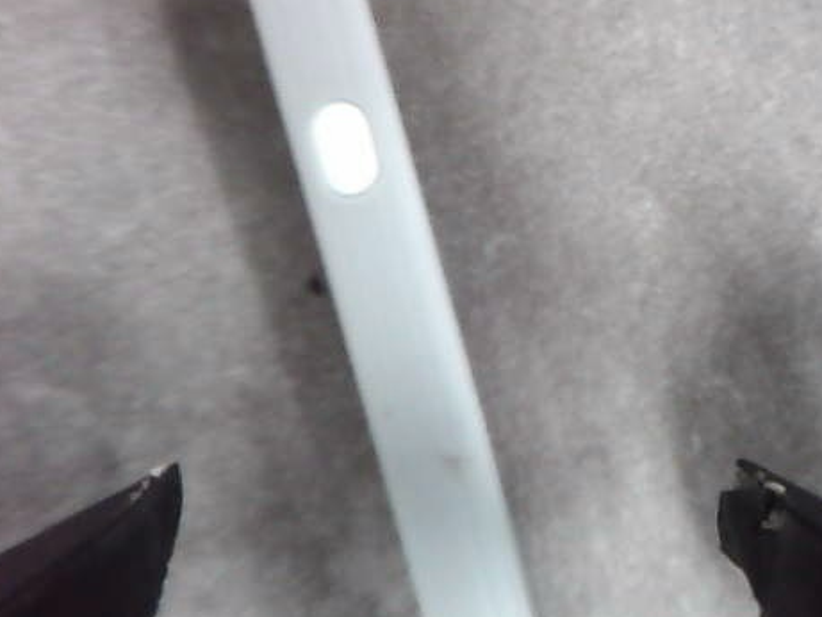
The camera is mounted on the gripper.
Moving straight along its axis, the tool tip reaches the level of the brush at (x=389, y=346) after 3.5 centimeters.
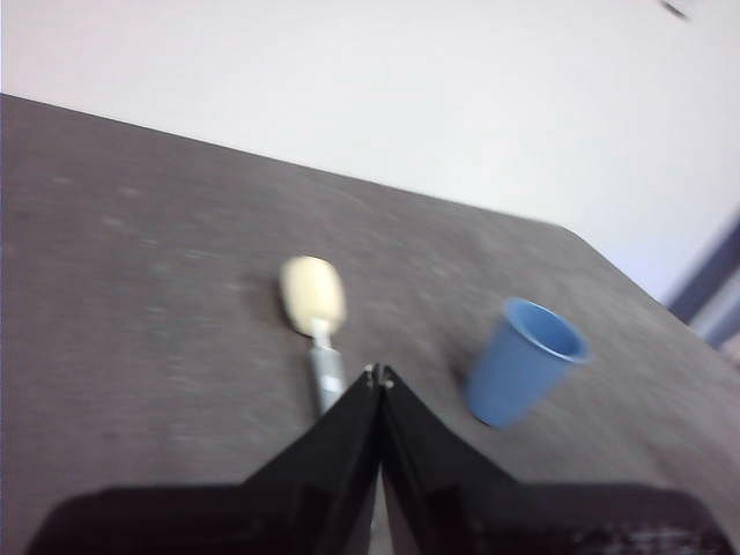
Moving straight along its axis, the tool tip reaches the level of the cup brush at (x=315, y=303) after 33.8 centimeters.
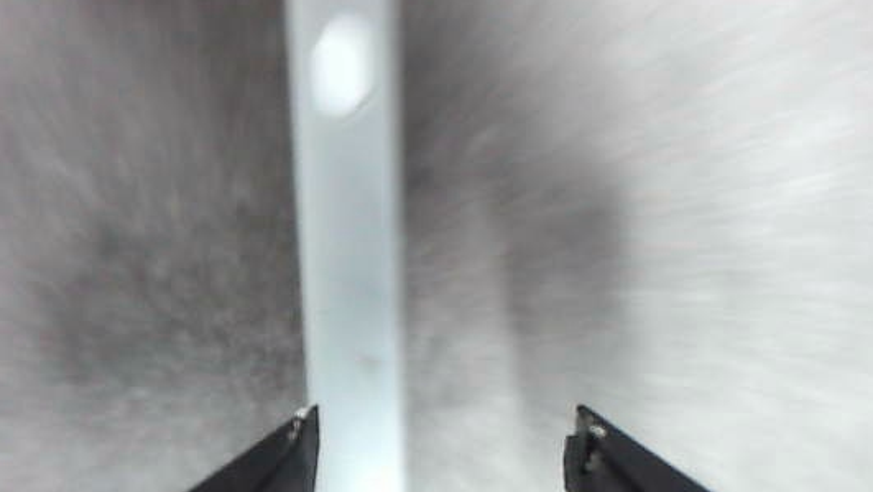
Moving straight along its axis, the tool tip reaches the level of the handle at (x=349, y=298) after 2.8 centimeters.
